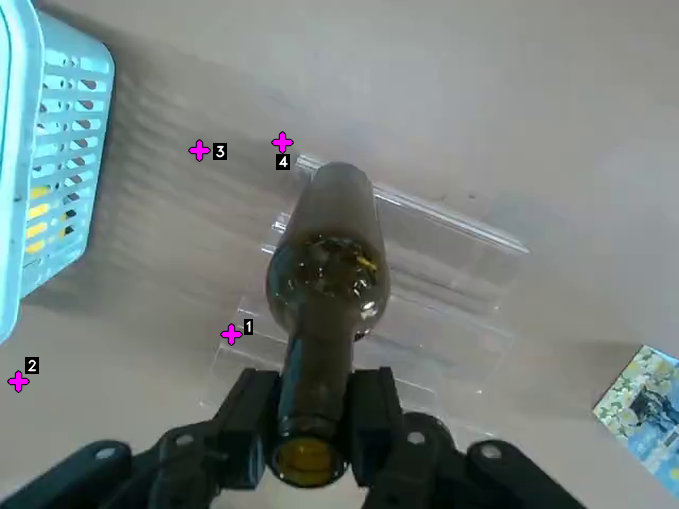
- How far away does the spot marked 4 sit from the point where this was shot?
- The distance from the camera to the spot marked 4 is 18.2 in.
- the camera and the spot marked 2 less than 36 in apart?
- yes
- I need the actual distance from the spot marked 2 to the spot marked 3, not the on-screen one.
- The spot marked 2 and the spot marked 3 are 16.8 in apart.
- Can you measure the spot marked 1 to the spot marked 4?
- The spot marked 1 and the spot marked 4 are 10.1 in apart.
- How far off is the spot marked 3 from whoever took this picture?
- Along the camera's viewing axis, the spot marked 3 is 18.3 in out.
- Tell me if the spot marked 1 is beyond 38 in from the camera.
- no
